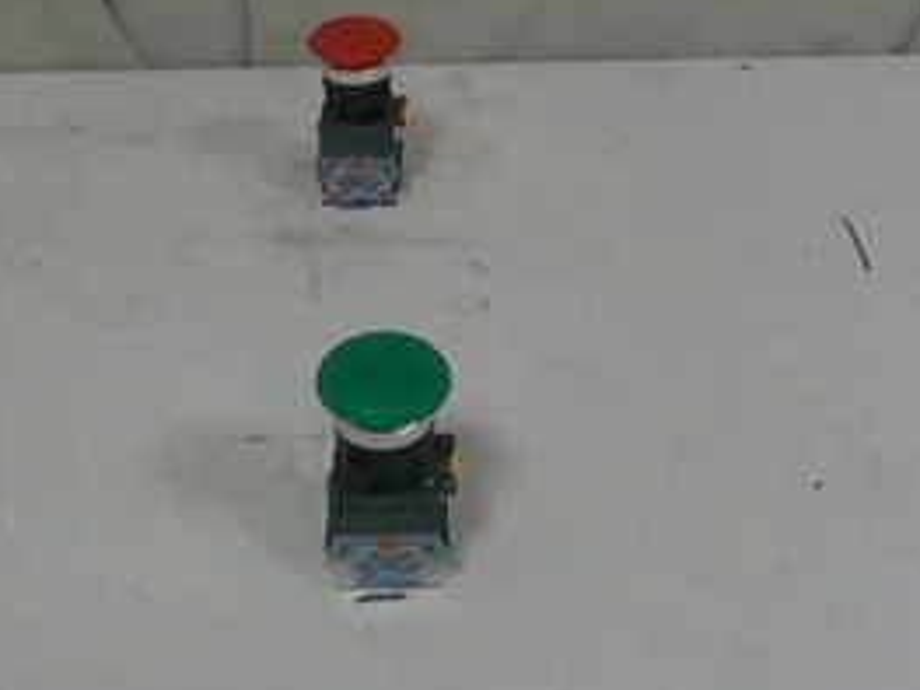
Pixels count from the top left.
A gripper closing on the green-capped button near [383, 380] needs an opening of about 3.7 cm.
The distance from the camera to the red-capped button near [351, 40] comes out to 57.8 cm.
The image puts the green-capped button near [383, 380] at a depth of 39.2 cm.
